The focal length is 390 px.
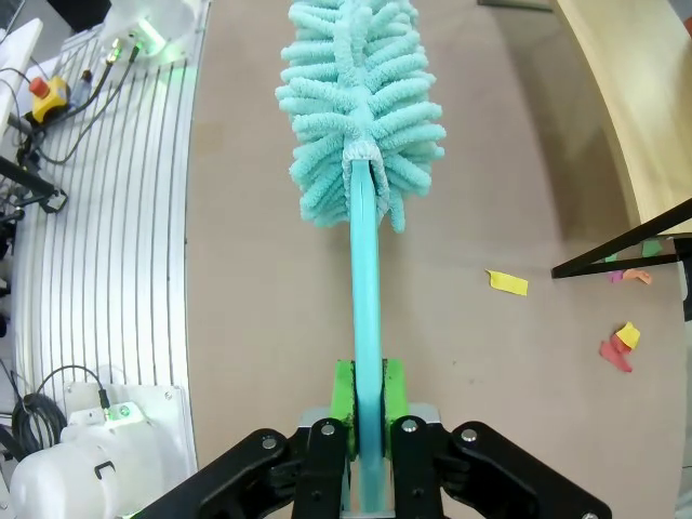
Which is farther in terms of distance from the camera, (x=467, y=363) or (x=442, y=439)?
(x=467, y=363)

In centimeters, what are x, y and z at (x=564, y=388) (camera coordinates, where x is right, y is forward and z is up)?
(23.6, 35.7, -12.9)

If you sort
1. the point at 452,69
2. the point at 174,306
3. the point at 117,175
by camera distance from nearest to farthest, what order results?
1. the point at 452,69
2. the point at 174,306
3. the point at 117,175

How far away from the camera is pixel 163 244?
568 millimetres

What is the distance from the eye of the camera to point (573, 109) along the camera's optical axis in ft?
1.351

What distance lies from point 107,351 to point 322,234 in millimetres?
424

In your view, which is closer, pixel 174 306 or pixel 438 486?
pixel 438 486

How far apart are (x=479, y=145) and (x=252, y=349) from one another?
335 mm

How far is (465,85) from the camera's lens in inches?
16.69

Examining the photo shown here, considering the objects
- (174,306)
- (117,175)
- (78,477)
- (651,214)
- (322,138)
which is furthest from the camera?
(117,175)

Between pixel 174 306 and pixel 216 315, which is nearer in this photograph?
pixel 216 315

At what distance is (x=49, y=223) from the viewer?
1.951ft

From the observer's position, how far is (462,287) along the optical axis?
0.385 m

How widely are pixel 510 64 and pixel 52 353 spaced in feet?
2.827

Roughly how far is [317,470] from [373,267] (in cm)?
7.2

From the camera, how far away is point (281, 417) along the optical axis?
0.377m

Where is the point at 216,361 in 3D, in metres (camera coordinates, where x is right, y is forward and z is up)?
(-0.135, 0.392, -0.100)

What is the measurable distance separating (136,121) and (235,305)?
0.462 m

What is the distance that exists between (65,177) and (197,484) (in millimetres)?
765

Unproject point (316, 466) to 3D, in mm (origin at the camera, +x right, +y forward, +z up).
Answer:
(-7, 92, -51)

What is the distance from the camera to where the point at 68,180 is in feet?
1.992

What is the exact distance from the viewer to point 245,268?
1.333 ft

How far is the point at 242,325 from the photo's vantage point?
396 mm
